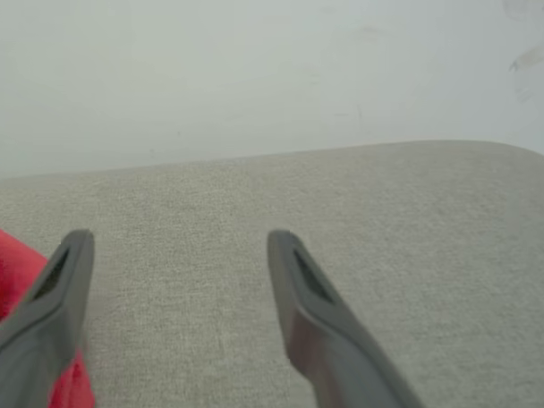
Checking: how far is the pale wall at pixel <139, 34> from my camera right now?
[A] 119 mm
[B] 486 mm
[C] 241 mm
B
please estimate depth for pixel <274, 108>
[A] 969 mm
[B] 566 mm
B
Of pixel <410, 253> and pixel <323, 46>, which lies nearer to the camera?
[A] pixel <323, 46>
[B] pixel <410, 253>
B
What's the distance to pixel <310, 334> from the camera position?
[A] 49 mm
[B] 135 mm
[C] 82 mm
C
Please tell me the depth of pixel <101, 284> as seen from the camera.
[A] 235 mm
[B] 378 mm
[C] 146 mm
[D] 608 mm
A
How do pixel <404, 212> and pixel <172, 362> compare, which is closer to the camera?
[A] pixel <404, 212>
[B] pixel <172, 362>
B
